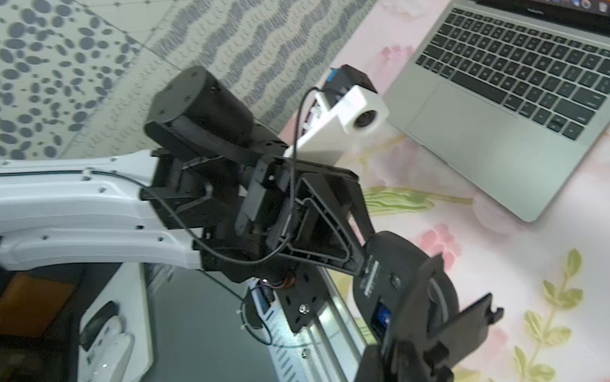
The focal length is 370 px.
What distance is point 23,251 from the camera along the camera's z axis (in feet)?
1.526

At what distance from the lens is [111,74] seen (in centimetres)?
67.3

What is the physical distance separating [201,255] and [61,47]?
0.391m

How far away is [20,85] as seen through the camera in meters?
0.648

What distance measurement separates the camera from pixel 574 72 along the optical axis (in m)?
0.342

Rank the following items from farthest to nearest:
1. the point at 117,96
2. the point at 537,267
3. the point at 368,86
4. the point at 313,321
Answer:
the point at 117,96 > the point at 313,321 > the point at 537,267 > the point at 368,86

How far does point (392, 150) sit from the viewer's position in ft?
1.710

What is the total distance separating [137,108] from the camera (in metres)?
0.718

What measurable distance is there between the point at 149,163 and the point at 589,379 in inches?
17.60

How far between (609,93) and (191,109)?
1.300 feet

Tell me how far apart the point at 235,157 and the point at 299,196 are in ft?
0.265

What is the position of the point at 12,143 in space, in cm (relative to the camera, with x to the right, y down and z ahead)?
(-44.7, -7.6, 69.3)

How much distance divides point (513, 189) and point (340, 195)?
20.0 cm

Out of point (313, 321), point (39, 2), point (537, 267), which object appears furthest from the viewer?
point (39, 2)

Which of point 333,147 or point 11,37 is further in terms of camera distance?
point 11,37

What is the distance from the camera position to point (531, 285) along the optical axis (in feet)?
1.067

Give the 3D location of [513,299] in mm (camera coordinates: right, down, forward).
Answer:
(206, 100, 335)

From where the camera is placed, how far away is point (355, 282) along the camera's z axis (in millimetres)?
263

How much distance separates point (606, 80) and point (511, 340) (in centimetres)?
26.5

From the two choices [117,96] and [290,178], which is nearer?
[290,178]

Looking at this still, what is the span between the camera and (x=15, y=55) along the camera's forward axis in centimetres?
62.3

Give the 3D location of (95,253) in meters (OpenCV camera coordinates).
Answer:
(-0.226, 0.062, 0.484)

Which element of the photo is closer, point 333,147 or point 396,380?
point 396,380
